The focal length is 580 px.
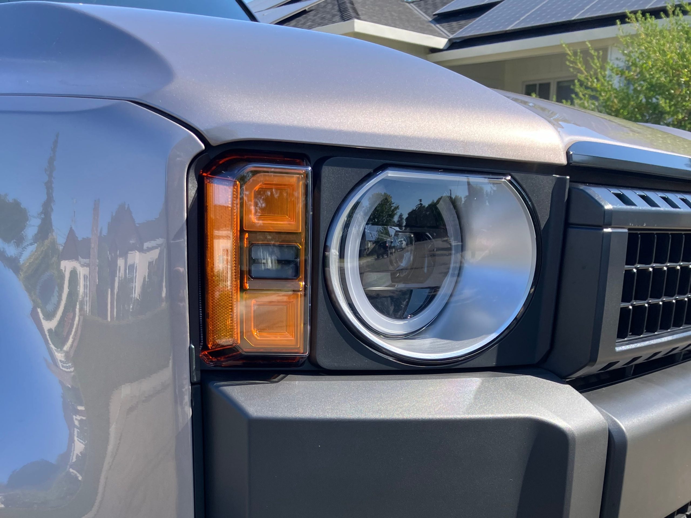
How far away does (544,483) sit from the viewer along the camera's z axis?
2.99 feet

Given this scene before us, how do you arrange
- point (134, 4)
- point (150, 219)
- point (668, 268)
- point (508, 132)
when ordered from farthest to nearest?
point (134, 4), point (668, 268), point (508, 132), point (150, 219)

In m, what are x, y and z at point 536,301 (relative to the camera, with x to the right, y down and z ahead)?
(0.34, 0.08, 1.04)

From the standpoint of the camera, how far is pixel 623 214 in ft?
3.35

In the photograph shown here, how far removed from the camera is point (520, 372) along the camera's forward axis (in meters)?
1.04

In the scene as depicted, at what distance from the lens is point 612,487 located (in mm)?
968

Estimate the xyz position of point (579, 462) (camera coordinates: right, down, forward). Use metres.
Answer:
(0.37, 0.32, 0.91)

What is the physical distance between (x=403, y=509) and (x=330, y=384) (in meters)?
0.22

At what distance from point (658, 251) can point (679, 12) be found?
565cm

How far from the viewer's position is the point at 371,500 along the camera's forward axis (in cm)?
87

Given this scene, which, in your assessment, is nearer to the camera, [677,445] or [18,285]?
[18,285]

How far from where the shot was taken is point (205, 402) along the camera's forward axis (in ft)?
2.87

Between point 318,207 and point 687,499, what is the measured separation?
0.98 metres

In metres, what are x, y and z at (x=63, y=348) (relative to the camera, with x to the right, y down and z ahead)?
(-0.41, 0.13, 0.84)

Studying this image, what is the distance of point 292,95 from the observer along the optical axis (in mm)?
878

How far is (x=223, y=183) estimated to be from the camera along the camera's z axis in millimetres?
852

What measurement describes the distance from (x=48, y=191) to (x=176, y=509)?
1.65 feet

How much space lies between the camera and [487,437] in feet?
2.88

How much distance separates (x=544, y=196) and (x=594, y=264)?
0.14 meters

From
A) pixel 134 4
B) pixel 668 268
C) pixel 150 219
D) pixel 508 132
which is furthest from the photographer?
pixel 134 4

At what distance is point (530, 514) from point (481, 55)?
9.67 m

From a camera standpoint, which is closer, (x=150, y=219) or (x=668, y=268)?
(x=150, y=219)

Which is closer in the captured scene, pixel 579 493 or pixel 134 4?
pixel 579 493
